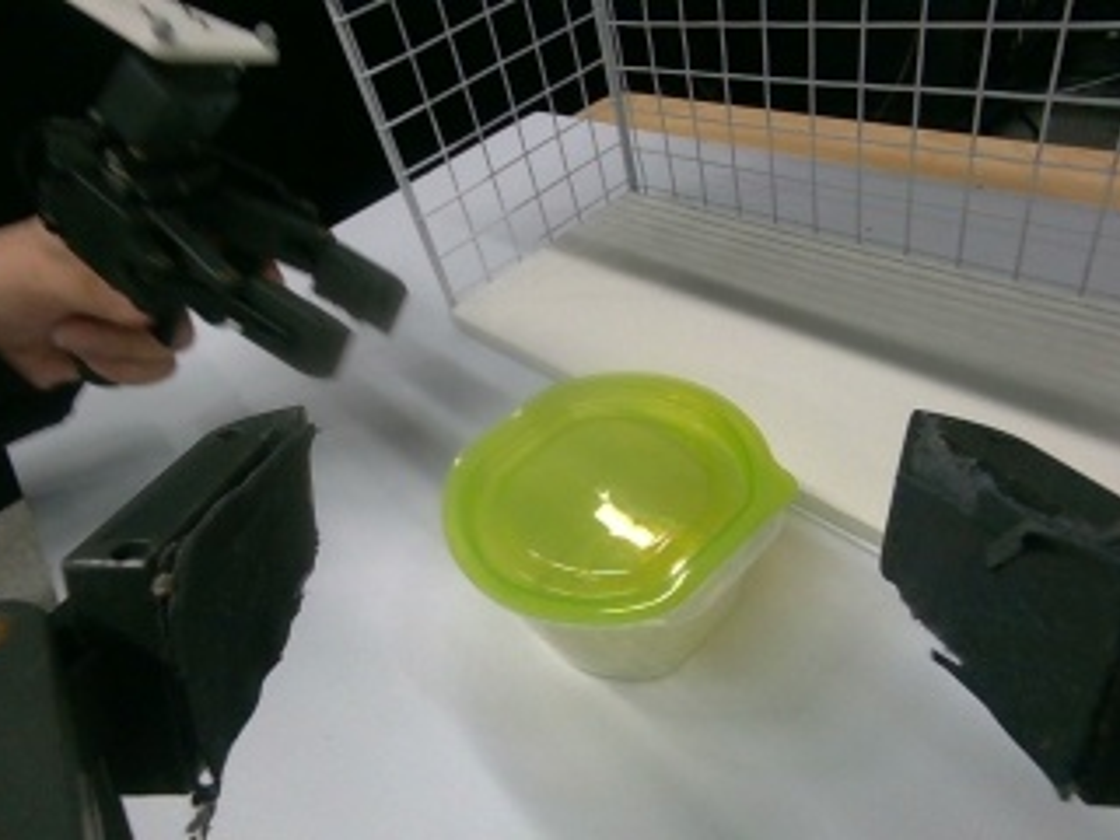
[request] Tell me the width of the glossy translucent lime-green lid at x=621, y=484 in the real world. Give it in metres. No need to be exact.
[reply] roughly 0.10 metres
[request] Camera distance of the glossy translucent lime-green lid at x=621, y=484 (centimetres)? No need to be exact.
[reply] 25 centimetres or so.
